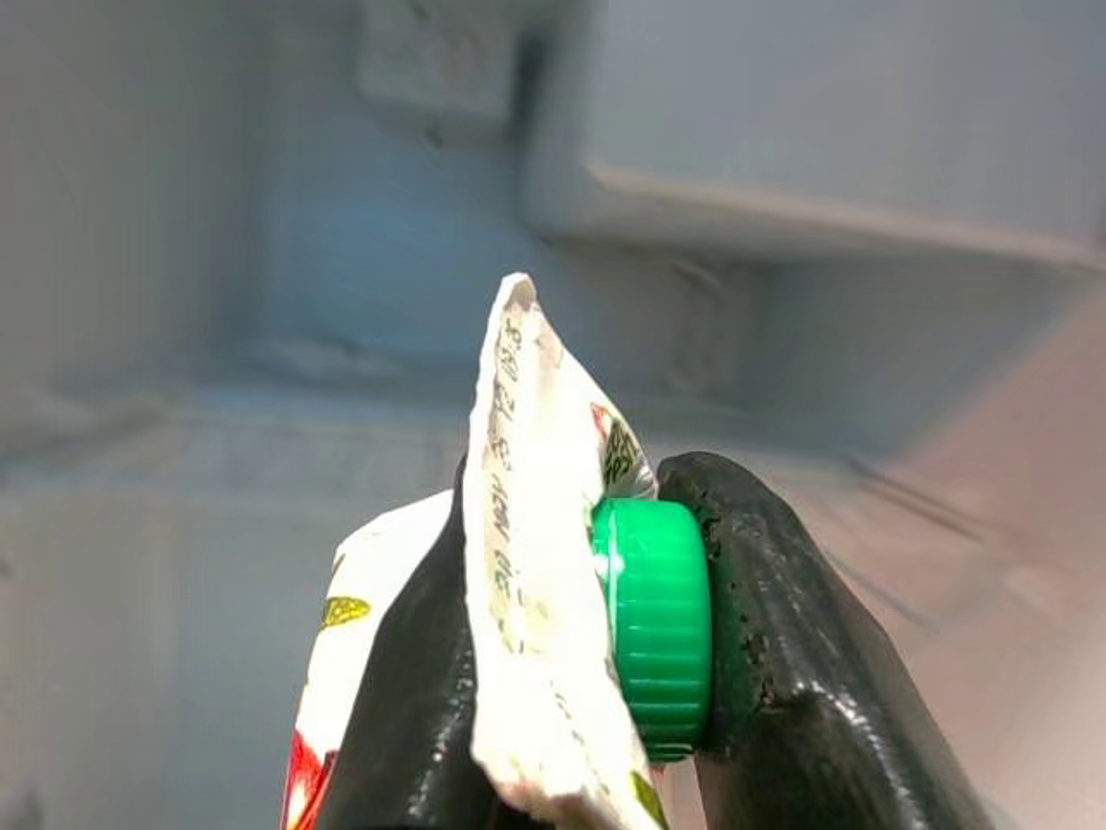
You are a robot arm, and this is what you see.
What is the real-world size of the green cap at (647, 543) at its longest? In m, please.

roughly 0.026 m

How much distance separates the camera from the green cap at (647, 543)? In m, please.

roughly 0.071 m

